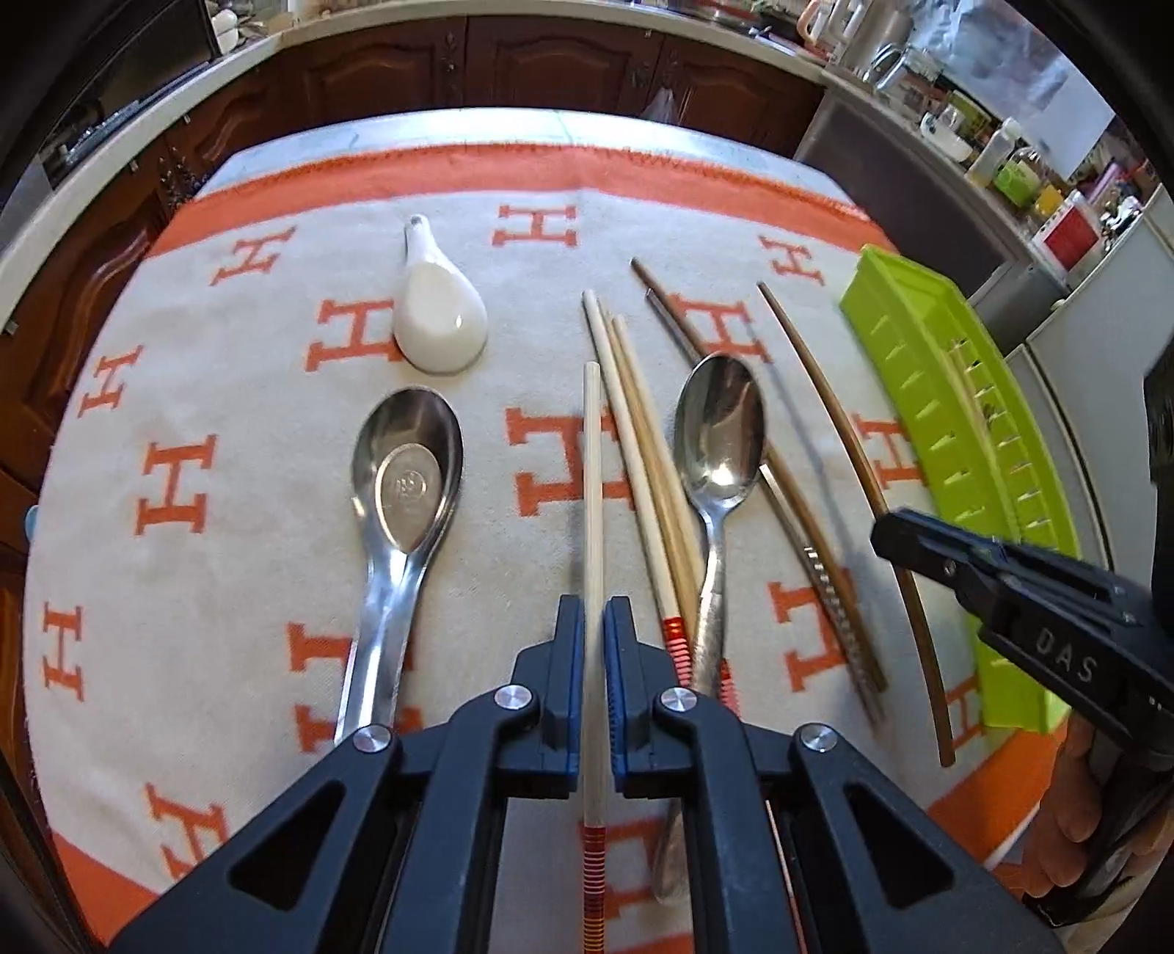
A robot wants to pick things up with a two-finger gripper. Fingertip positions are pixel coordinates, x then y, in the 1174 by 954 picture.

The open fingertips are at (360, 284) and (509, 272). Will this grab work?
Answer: Yes

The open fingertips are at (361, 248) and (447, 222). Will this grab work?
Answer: No

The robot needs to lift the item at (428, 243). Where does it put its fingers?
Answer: [[369, 306], [505, 288]]

